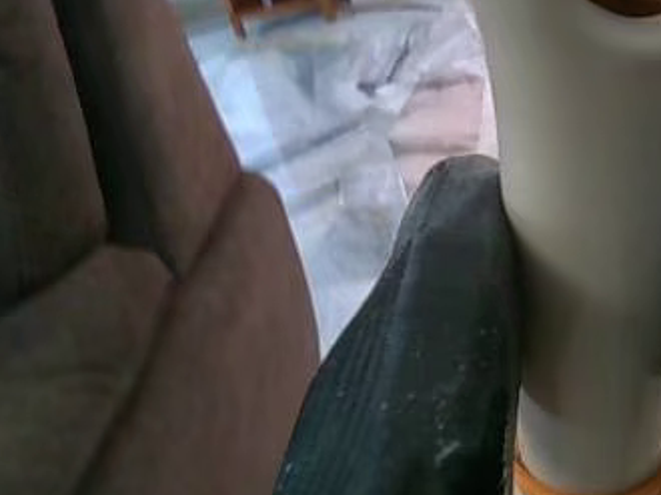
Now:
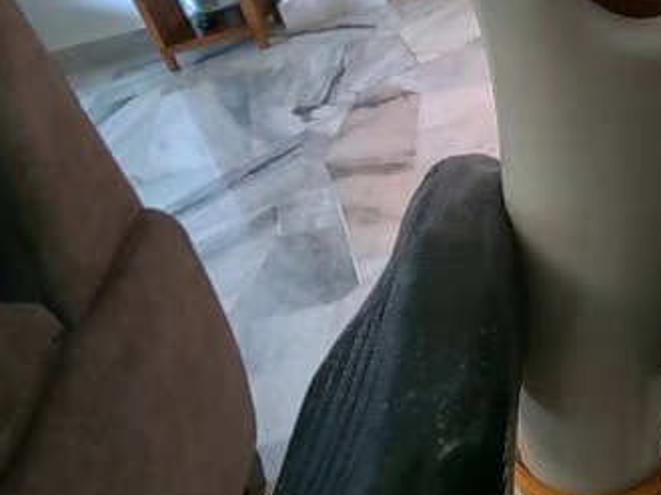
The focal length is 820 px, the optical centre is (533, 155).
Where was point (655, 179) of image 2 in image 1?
on the gripper
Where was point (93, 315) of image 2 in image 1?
[198, 269]
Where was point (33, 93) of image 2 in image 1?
[157, 49]
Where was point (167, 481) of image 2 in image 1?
[254, 435]
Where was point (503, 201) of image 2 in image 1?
on the gripper
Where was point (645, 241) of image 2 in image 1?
on the gripper
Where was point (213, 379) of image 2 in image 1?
[298, 341]
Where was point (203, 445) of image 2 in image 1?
[286, 404]
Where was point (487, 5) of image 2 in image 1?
on the gripper
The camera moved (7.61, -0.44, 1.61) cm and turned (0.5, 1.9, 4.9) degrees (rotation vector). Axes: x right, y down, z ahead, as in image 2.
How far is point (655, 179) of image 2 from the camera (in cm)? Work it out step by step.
Same point in image 1: it moves with the camera, so can't triangulate
Depth by eye ≈ 7.2 cm
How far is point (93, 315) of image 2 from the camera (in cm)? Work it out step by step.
Same point in image 1: (198, 269)
Lens distortion: small
With the camera's turn undone = (198, 269) rotated by (-0.5, -1.9, -4.9) degrees = (177, 308)
Parallax in x = 177 - 93 = 84 px
Pixels from centre = 177 - 533 = -356 px
Depth = (focal length · move right - pixels from centre · move ahead) / parallax = (820 · 7.61 - (-356) · 1.61) / 84 = (6240.2 - (-573.16)) / 84 = 6813.36 / 84 = 81.1 cm
